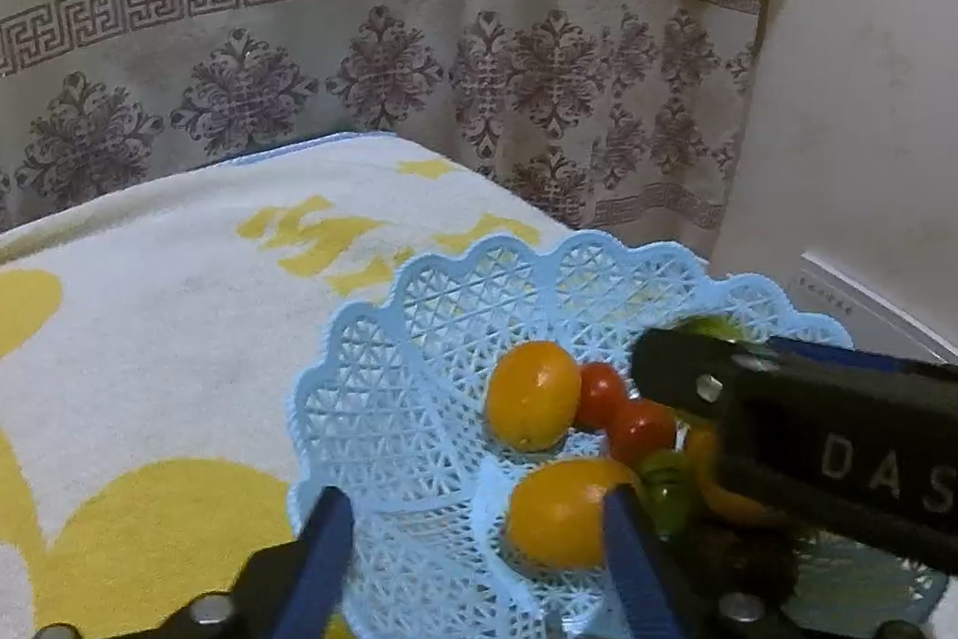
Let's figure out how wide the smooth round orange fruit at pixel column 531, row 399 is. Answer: About 3.4 cm
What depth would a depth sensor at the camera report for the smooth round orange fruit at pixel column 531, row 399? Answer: About 20.4 cm
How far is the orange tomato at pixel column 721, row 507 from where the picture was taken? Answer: About 15.7 cm
